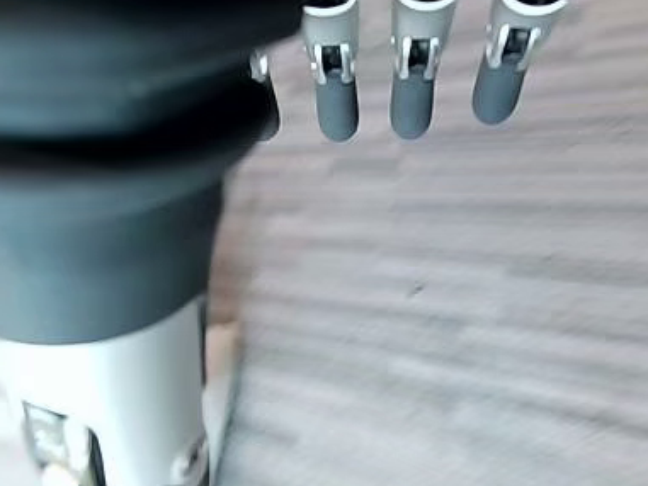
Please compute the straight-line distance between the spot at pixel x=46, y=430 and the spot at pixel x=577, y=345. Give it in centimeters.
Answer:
64.9 centimeters
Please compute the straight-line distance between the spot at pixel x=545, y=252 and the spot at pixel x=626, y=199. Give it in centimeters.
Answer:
10.9 centimeters
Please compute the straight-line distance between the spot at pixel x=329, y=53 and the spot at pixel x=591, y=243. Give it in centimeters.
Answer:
59.8 centimeters
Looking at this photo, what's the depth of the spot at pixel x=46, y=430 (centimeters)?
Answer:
7.6 centimeters
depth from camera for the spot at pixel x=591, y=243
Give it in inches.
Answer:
25.9 inches
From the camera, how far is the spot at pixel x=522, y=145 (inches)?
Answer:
29.2 inches
